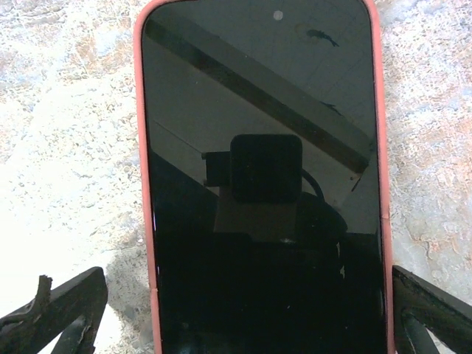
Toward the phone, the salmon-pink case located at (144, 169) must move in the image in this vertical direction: up.
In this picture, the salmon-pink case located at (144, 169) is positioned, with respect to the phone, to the left.
